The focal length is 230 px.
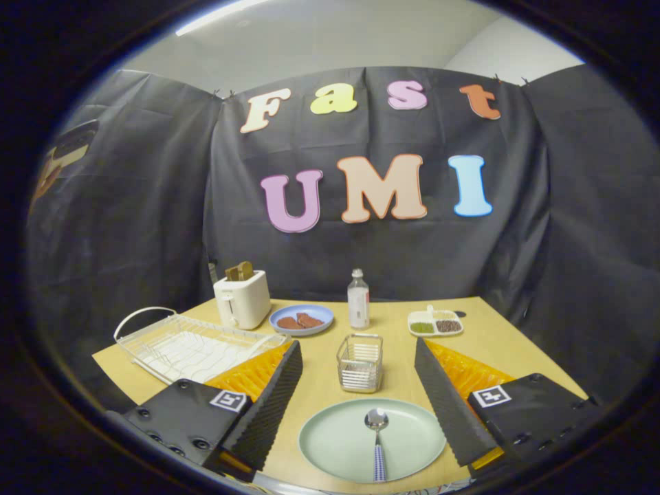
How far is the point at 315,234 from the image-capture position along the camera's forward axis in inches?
37.59

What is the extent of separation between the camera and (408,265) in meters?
0.87

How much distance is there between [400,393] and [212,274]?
3.753 feet

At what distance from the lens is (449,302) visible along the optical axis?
0.71 metres

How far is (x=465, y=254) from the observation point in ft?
2.58

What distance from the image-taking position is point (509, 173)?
26.95 inches

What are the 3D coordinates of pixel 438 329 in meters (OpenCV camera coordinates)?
(0.288, 0.256, 0.521)

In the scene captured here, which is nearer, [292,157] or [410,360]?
[410,360]

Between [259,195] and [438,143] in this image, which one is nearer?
[438,143]

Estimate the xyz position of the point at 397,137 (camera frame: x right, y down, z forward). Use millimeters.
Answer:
(268, -542, 818)

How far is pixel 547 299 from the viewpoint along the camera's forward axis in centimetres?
60.7

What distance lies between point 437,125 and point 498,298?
0.92m

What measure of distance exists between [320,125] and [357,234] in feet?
2.00

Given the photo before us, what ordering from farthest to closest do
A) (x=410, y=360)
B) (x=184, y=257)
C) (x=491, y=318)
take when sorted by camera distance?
(x=184, y=257), (x=491, y=318), (x=410, y=360)

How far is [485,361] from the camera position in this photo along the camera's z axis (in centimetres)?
34.5

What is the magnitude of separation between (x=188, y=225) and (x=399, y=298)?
114.0 cm

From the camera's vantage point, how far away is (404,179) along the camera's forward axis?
0.83 m

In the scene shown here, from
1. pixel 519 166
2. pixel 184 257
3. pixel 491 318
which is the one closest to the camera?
pixel 491 318

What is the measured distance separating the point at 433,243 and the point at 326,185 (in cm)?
52.0

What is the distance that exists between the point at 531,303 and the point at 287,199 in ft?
4.18

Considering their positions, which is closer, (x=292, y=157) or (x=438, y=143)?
(x=438, y=143)

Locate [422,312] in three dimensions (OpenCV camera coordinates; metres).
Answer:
(0.288, 0.237, 0.642)

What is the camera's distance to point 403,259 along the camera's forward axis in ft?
2.85
